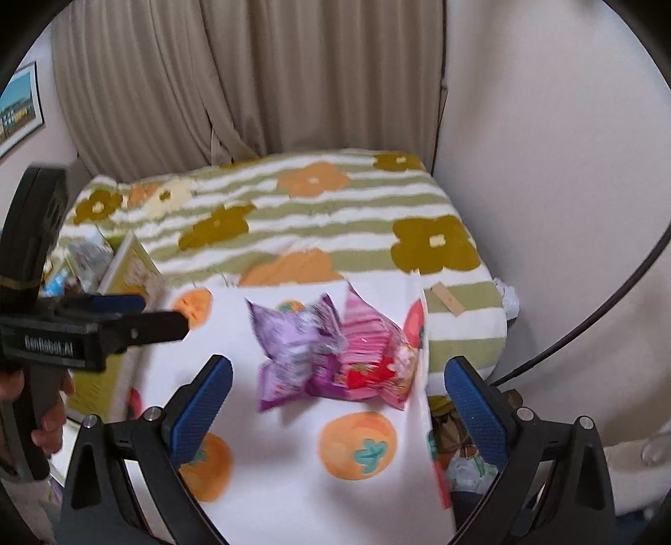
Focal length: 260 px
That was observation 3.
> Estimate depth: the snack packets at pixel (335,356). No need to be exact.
Roughly 249 millimeters
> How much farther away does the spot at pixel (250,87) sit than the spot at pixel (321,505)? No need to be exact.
Roughly 689 millimeters
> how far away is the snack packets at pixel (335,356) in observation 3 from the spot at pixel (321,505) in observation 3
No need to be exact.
Roughly 169 millimeters
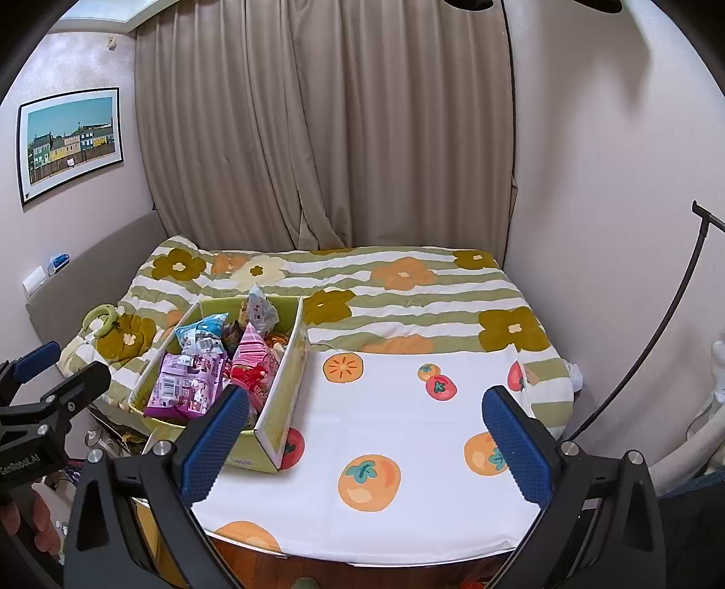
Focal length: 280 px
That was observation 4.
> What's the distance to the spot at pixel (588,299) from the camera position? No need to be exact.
Roughly 728 millimeters
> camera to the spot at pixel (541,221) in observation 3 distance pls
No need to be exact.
Roughly 520 millimeters
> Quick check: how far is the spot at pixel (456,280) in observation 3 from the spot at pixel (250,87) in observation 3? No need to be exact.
Roughly 1183 millimeters
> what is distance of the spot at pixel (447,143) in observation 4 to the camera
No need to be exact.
Roughly 1203 millimeters
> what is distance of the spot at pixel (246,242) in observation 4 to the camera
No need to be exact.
Roughly 1585 millimeters
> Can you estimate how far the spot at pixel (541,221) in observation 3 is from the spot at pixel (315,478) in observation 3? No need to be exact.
Roughly 762 millimeters
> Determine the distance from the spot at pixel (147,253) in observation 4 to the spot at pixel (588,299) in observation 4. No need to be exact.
Roughly 2076 millimeters
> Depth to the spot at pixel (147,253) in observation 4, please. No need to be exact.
Roughly 1197 millimeters
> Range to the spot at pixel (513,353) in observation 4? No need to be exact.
Roughly 510 millimeters
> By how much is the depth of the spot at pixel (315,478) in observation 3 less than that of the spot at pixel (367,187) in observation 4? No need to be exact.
1147 millimeters
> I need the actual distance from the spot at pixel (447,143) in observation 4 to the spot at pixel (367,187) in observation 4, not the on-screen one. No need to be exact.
Roughly 495 millimeters
